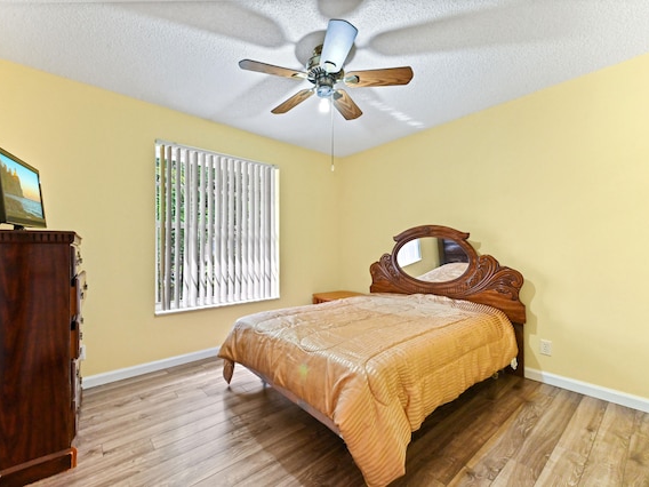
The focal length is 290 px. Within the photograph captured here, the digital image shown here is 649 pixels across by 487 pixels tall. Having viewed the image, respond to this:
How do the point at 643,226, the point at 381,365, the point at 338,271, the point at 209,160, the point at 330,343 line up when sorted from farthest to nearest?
the point at 338,271
the point at 209,160
the point at 643,226
the point at 330,343
the point at 381,365

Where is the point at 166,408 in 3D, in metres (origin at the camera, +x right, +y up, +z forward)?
(-1.18, -1.23, 2.10)

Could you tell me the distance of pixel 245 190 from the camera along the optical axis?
133 inches

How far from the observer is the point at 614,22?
1.87m

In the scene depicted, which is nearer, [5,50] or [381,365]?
[381,365]

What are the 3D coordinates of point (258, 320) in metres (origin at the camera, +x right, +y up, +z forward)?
(-0.53, -0.61, 2.26)

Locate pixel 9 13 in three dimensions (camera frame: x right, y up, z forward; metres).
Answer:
(-1.90, 1.39, 1.67)

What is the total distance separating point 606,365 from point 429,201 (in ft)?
6.72

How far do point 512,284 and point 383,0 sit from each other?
2.43 m

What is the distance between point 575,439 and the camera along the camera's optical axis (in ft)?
5.94

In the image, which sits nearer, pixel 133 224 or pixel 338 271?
pixel 133 224

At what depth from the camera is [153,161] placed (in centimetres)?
275

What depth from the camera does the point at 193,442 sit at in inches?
68.0

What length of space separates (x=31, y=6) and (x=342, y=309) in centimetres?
291

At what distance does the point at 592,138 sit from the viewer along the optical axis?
7.84 feet

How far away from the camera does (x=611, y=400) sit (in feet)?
7.42

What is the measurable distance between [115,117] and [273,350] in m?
2.50

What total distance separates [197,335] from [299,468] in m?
1.92

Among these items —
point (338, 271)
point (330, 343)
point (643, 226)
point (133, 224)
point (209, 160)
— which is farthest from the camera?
point (338, 271)

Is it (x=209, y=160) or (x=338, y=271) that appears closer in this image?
(x=209, y=160)

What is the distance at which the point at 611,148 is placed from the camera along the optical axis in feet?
7.55

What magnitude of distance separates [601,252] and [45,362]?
11.7ft

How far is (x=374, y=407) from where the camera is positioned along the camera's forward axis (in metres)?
1.40
